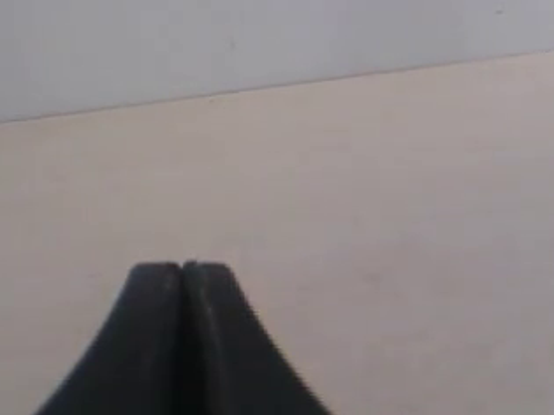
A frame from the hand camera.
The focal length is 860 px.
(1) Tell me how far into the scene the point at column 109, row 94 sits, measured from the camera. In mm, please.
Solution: 701 mm.
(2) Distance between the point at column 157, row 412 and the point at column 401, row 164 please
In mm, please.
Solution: 551 mm.
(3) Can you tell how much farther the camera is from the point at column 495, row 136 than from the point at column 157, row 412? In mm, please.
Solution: 583 mm.
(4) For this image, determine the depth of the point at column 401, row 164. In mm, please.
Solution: 622 mm.
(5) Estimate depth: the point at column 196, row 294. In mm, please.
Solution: 106 mm.
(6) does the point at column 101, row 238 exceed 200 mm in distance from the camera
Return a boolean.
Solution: True
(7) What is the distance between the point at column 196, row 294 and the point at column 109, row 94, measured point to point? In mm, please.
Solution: 617 mm.
